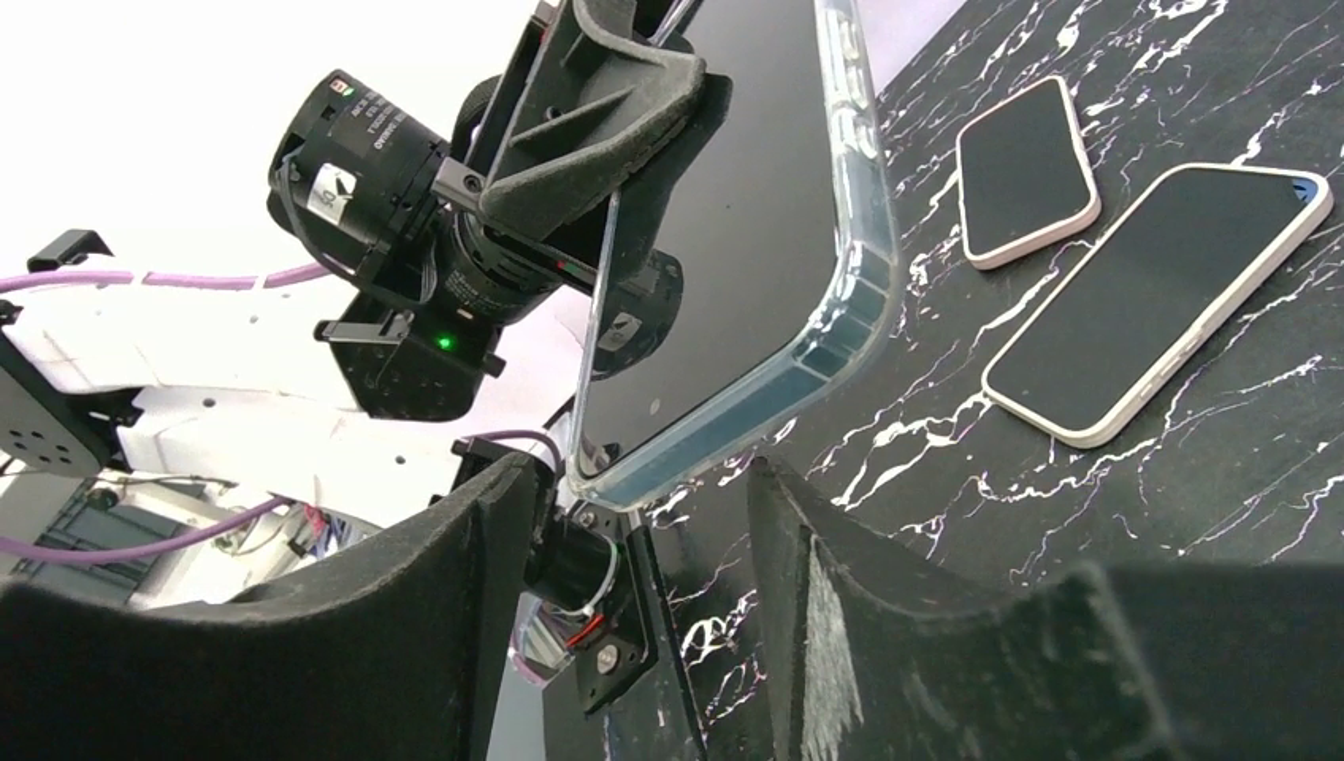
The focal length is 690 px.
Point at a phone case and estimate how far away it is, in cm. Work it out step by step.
Pixel: (1084, 439)
Endpoints: (1026, 421), (1271, 168)
Span in the image = √((1271 − 1026)² + (421 − 168)²) = 352 px
Real span ≈ 15.4 cm
Depth = focal length × real span ÷ span in the image = 690 × 15.4 ÷ 352 = 30.2 cm
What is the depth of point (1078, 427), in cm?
30.6
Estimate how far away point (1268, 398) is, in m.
0.264
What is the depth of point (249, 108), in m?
0.592
